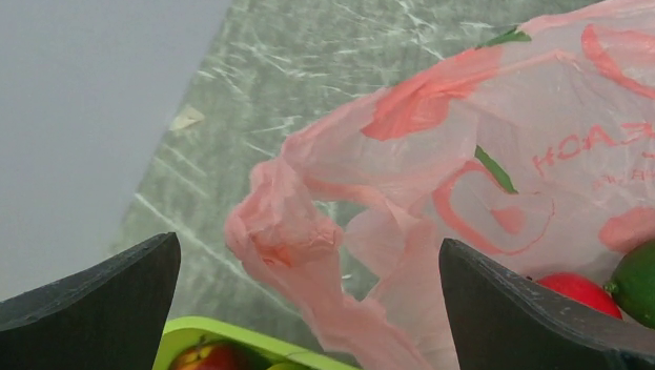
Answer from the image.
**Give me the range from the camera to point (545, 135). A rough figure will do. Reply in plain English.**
Point (545, 135) has a depth from the camera of 23 cm.

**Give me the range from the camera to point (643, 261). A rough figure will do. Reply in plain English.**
Point (643, 261) has a depth from the camera of 28 cm.

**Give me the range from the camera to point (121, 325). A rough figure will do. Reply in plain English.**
Point (121, 325) has a depth from the camera of 11 cm.

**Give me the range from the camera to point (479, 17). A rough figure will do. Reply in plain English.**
Point (479, 17) has a depth from the camera of 47 cm.

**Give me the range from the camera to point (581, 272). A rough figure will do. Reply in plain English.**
Point (581, 272) has a depth from the camera of 30 cm.

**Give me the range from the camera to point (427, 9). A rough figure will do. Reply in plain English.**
Point (427, 9) has a depth from the camera of 49 cm.

